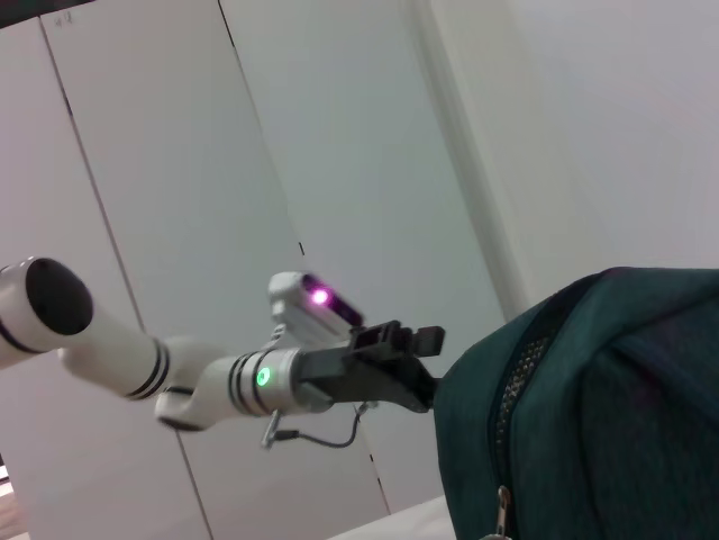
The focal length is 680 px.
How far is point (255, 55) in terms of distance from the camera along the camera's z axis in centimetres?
147.2

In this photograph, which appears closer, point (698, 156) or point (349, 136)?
point (698, 156)

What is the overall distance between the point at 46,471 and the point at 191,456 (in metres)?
0.298

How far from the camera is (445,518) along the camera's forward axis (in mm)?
686

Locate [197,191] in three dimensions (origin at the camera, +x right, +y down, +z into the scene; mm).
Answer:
(-372, -177, 1491)

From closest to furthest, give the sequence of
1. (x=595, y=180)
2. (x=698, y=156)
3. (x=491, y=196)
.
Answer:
(x=698, y=156) → (x=595, y=180) → (x=491, y=196)

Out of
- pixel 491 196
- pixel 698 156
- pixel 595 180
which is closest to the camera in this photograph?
pixel 698 156

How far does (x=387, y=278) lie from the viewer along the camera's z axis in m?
1.455

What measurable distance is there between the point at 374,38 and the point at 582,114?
2.097ft

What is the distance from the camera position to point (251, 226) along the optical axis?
4.880 ft

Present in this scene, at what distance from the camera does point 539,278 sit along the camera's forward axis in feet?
4.062

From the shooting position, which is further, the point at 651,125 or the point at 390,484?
the point at 390,484

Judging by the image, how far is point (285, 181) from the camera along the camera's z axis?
1472mm

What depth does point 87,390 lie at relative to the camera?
1.451m

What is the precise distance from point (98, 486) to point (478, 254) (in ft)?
3.066

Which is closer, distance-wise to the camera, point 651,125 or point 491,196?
point 651,125

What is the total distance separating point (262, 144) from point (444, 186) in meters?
0.406

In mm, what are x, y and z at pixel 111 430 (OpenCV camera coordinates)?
(-540, 333, 1449)

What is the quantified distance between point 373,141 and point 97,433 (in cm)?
85.0

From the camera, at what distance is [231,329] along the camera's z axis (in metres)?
1.490

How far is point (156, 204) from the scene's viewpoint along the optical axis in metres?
1.492

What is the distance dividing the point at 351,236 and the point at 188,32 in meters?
0.570

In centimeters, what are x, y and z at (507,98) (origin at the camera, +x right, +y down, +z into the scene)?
(23.1, -28.8, 112.9)
